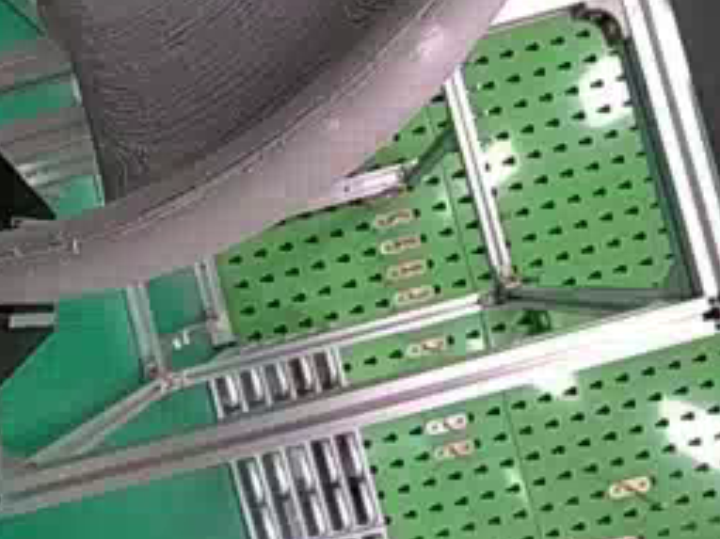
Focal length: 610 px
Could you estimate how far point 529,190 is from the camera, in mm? Estimated at 1188 millimeters.
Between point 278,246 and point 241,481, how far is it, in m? I'd say 0.428 meters.
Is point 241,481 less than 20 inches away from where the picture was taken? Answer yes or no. no
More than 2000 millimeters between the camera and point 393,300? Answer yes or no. no
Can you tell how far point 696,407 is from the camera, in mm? Somewhere near 1207 millimeters.
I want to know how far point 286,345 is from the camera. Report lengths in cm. Its depth is about 72.0 centimeters.
